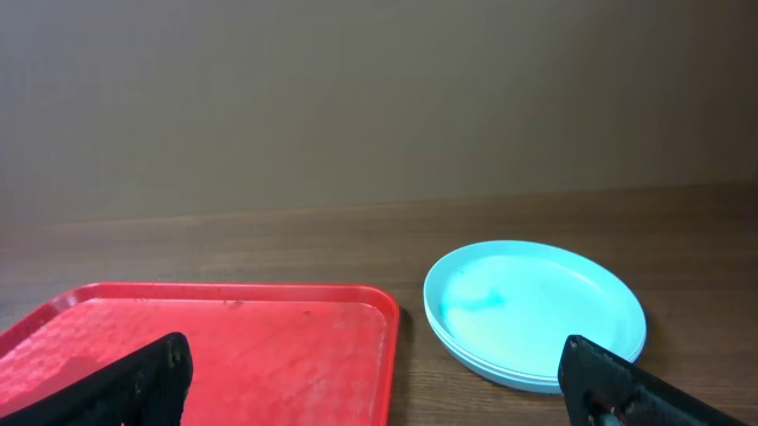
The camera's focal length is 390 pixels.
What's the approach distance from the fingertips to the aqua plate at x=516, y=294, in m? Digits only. 0.237
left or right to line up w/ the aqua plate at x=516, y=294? right
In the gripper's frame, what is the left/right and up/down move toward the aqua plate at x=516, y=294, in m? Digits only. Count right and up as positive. [0.137, -0.158]
